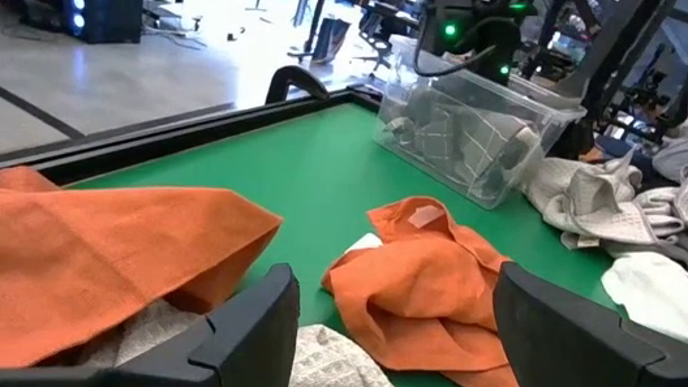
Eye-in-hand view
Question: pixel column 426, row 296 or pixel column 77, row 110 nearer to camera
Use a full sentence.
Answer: Out of pixel column 426, row 296 and pixel column 77, row 110, closest to the camera is pixel column 426, row 296.

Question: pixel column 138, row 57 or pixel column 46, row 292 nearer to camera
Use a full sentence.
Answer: Out of pixel column 138, row 57 and pixel column 46, row 292, closest to the camera is pixel column 46, row 292.

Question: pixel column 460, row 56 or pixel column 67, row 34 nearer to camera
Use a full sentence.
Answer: Out of pixel column 460, row 56 and pixel column 67, row 34, closest to the camera is pixel column 460, row 56.

